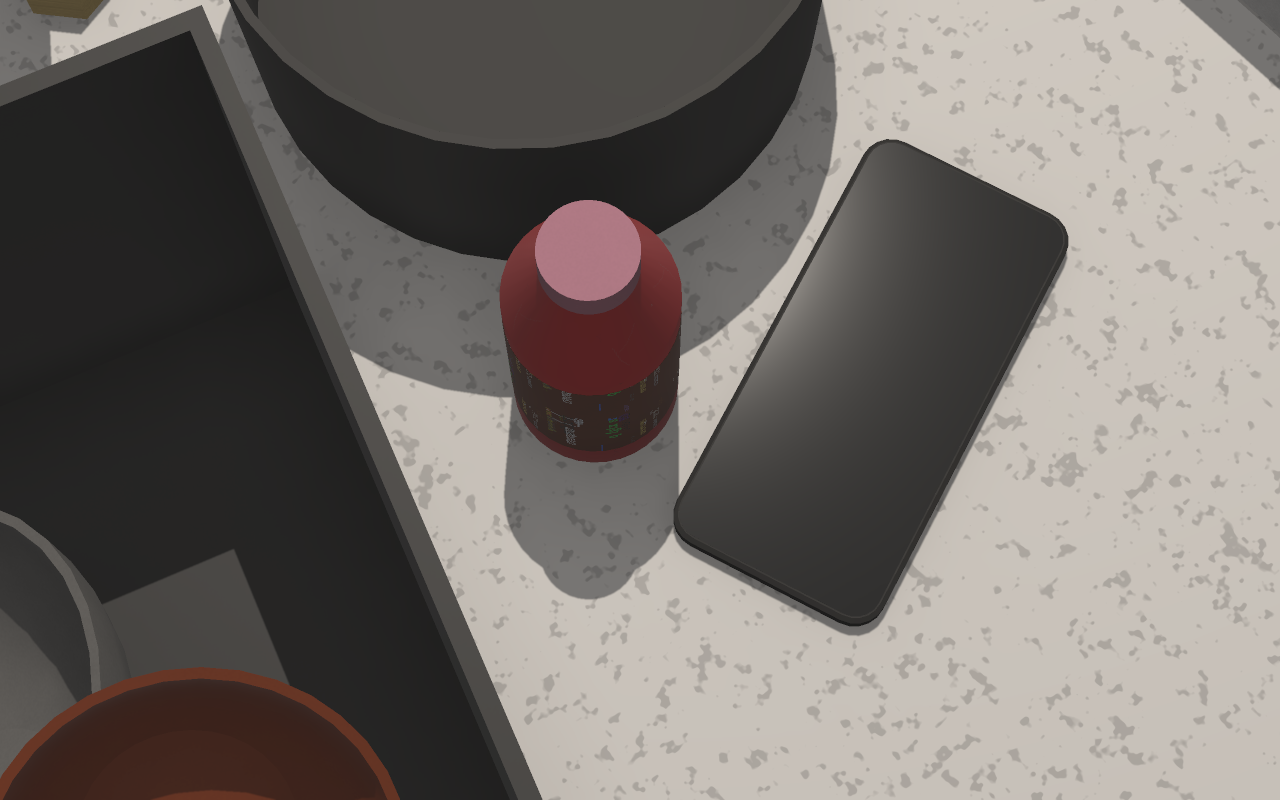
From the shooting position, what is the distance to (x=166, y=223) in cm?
83.9

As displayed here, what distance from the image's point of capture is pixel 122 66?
28.69 inches

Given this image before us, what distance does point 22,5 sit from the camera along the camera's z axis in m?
0.96

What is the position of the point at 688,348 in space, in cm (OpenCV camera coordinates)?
(1.6, -1.7, 93.2)

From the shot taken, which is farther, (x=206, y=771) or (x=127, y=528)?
(x=127, y=528)

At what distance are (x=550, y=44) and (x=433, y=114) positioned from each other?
0.153 ft

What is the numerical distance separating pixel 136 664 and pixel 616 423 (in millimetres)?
173

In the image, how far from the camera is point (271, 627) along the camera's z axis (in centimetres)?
90.5

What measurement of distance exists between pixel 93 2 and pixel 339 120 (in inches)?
5.98

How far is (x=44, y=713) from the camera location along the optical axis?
846 millimetres

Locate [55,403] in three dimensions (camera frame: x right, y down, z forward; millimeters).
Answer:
(-191, 1, 924)

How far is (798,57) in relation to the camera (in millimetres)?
905

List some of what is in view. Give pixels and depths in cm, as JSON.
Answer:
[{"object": "phone", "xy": [870, 382], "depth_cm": 92.1}]

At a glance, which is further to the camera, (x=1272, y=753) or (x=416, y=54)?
(x=416, y=54)

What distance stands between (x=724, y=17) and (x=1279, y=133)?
191mm

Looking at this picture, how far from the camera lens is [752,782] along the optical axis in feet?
2.93

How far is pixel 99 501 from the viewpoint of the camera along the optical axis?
91.6 centimetres
